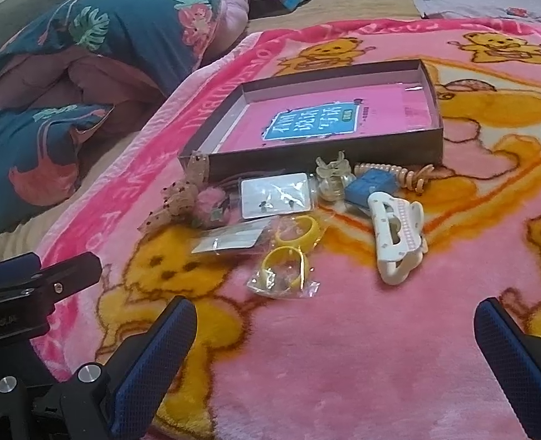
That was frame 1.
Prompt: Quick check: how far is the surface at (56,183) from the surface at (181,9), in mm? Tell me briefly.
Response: It comes to 451mm.

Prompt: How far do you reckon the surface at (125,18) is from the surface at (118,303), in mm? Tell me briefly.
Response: I get 550mm.

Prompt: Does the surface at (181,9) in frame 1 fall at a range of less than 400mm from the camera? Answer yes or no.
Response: no

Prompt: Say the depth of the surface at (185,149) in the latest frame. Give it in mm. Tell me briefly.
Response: About 421mm.

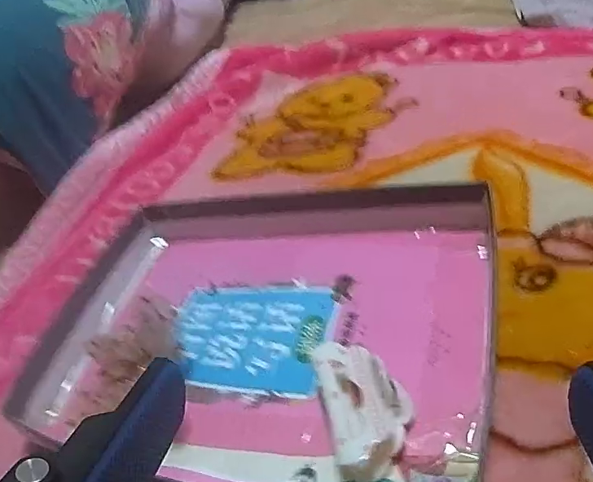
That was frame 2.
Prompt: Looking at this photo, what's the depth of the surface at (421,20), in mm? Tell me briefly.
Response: The depth is 761mm.

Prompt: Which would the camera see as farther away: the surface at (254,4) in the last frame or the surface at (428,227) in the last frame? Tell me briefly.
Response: That's the surface at (254,4) in the last frame.

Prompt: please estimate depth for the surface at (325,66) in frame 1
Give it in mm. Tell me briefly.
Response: Its depth is about 600mm.

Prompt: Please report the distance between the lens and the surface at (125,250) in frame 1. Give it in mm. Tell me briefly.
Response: It's roughly 360mm from the lens.

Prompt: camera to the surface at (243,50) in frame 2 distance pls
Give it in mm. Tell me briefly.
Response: The camera is 719mm from the surface at (243,50) in frame 2.

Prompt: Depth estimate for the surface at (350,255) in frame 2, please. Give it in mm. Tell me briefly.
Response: It's roughly 359mm from the lens.

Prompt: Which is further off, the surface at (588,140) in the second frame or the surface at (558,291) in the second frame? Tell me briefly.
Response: I'd go with the surface at (588,140) in the second frame.

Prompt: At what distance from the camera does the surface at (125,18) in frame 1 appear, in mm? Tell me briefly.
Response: I'd estimate 551mm.

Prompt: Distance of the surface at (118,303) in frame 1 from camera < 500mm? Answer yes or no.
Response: yes

